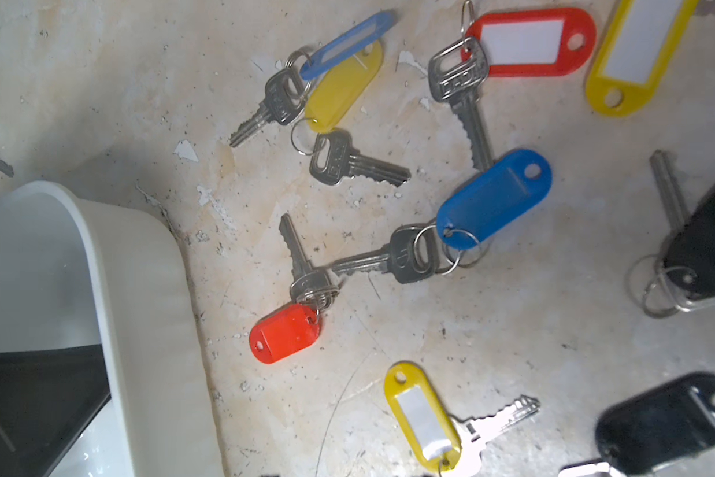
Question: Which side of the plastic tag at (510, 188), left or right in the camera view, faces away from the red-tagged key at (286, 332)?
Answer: right

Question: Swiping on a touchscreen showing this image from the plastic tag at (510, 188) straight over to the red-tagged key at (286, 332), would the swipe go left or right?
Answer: left

